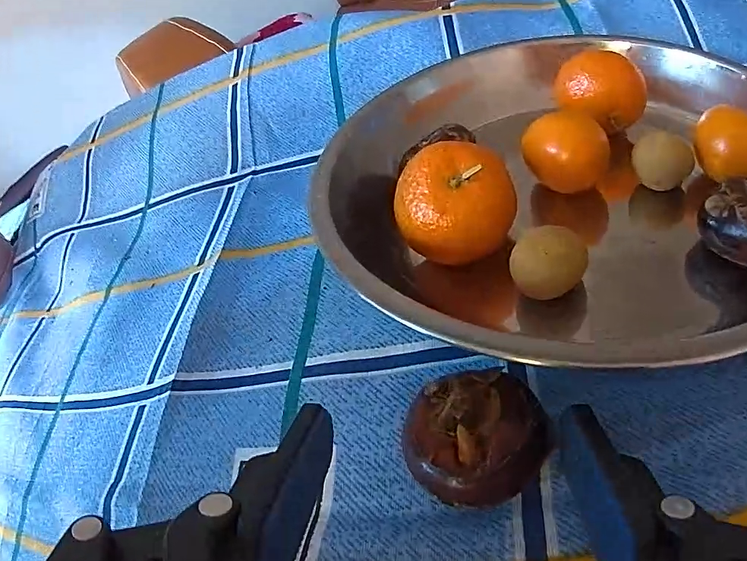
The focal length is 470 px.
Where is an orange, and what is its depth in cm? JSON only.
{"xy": [456, 199], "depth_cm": 15.8}
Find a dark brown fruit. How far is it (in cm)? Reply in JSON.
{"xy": [477, 432], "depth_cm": 11.1}
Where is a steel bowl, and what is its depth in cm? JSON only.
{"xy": [654, 299], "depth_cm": 15.4}
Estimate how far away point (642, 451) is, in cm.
11.8
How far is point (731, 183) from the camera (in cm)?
15.0
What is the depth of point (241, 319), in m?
0.19
